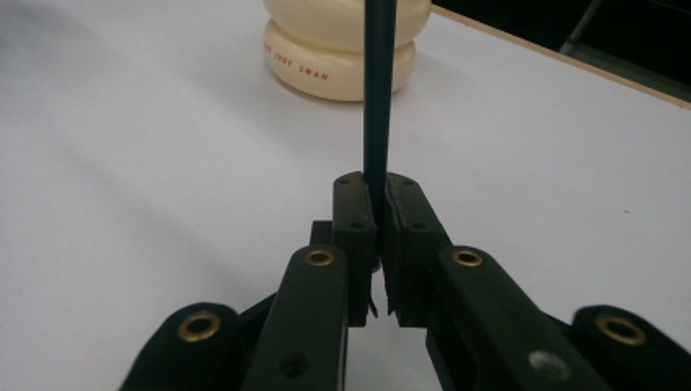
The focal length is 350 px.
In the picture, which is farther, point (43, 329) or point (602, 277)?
point (602, 277)

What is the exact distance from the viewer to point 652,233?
17.8 centimetres

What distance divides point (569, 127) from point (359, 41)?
159mm

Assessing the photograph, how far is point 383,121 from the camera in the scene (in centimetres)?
7.8

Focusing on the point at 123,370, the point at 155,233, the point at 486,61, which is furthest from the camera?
the point at 486,61

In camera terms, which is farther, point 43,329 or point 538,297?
point 538,297

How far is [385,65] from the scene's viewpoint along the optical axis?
0.074m

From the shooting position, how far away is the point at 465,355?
0.061m

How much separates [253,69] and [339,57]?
0.072 m

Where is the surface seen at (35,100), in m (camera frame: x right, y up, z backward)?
(-0.162, 0.050, -0.184)

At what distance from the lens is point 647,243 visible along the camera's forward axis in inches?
6.78

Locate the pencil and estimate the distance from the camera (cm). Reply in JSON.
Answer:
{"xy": [378, 98], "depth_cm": 7.6}

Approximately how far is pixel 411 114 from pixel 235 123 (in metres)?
0.107

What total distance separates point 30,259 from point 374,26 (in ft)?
0.458

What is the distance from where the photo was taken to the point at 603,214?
183 mm

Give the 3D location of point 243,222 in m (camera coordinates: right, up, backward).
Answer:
(-0.042, -0.011, -0.148)

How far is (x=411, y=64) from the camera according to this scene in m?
0.222

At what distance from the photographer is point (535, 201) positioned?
0.600 feet
